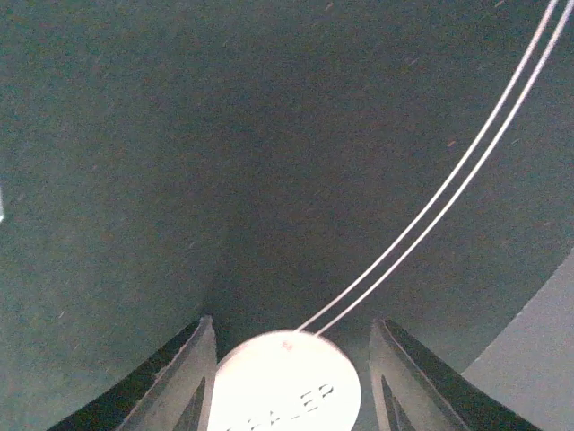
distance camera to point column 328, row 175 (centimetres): 9.3
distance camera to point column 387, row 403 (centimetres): 8.2
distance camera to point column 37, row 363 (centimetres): 9.1
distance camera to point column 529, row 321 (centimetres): 11.8
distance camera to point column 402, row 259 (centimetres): 10.3
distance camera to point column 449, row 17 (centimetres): 9.0
